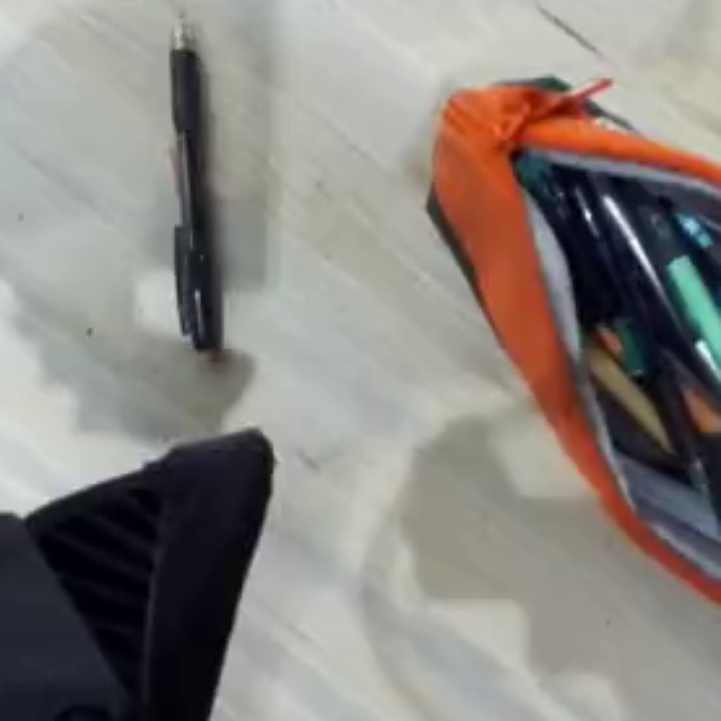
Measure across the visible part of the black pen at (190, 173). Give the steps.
Actual size ≈ 14.3 cm
Edge pixels: (180, 16), (202, 349)
Size in the image = √((202 - 180)² + (349 - 16)²) = 334 px
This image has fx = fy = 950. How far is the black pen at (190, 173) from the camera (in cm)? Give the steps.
Depth = focal length · actual size / size in the image = 950 · 14.3 / 334 = 40.7 cm
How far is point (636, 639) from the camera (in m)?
0.395
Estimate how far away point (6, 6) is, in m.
0.416
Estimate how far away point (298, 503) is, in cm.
40.9
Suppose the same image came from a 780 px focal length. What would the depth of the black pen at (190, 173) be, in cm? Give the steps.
Depth = focal length · actual size / size in the image = 780 · 14.3 / 334 = 33.4 cm
